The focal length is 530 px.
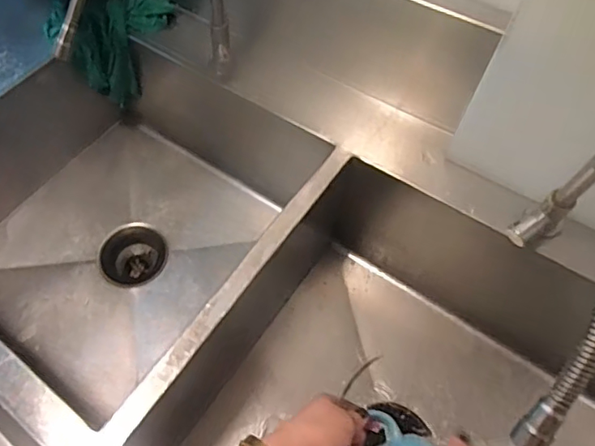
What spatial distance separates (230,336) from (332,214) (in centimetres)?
22.6

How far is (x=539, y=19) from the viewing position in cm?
55.7

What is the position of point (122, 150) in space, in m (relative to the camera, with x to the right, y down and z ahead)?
(-0.328, -0.136, 0.965)

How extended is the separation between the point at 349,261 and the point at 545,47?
430mm

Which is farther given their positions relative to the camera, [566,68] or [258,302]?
[258,302]

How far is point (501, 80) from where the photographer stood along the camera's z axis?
605 millimetres

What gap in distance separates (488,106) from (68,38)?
18.66 inches

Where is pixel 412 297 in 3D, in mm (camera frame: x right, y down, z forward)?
(170, 110, 853)

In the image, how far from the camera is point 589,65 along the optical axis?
1.867ft

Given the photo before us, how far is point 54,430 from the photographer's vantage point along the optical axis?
1.679 feet

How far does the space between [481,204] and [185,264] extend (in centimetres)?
44.6

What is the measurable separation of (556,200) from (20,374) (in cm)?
57.9

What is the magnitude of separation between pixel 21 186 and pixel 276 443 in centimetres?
65.4

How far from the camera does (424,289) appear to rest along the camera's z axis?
2.771 ft

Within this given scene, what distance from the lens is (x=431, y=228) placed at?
773 millimetres

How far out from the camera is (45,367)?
0.747m

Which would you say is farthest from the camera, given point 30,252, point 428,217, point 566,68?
point 30,252

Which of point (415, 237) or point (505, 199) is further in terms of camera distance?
point (415, 237)

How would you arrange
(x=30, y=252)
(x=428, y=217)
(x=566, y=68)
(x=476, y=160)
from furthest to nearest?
(x=30, y=252), (x=428, y=217), (x=476, y=160), (x=566, y=68)

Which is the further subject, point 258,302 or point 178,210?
point 178,210

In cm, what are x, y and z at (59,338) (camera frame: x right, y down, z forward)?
(-34.8, 16.9, 76.3)

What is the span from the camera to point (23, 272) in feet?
2.707

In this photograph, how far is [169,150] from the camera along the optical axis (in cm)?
99.2
